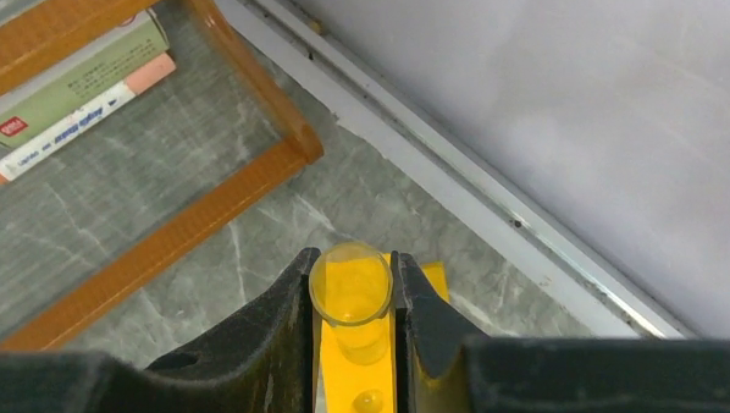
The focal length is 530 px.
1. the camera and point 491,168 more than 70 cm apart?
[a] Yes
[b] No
[b]
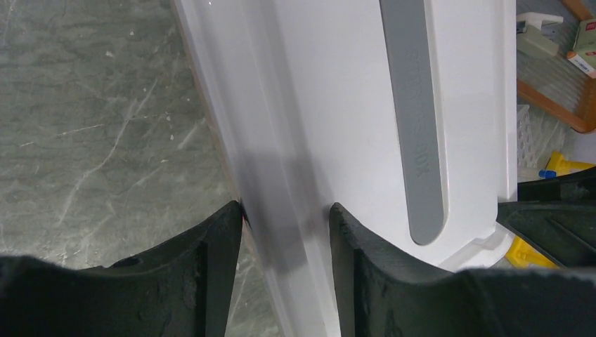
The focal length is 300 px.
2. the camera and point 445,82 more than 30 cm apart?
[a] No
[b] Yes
[a]
